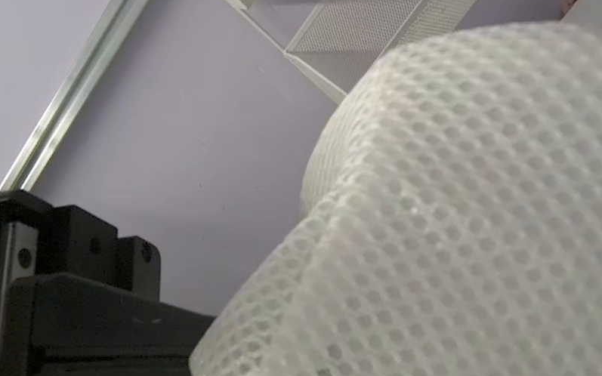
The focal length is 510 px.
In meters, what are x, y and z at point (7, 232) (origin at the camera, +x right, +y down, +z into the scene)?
(-0.091, 0.013, 0.151)

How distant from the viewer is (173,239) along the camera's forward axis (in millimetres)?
654

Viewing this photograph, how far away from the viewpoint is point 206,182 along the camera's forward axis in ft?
2.110

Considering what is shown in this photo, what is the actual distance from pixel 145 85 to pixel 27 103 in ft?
0.431

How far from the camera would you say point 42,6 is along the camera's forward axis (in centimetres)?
54.7

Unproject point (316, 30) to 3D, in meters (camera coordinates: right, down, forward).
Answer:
(0.015, -0.159, 0.601)

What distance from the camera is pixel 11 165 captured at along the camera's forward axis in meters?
0.579

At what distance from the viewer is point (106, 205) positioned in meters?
0.621

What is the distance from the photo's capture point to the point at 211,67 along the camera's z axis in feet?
1.984

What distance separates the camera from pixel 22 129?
0.572 metres

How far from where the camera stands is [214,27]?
594 millimetres

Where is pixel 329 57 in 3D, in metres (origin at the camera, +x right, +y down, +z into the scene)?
(0.029, -0.131, 0.598)

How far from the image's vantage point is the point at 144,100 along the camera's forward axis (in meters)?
0.596
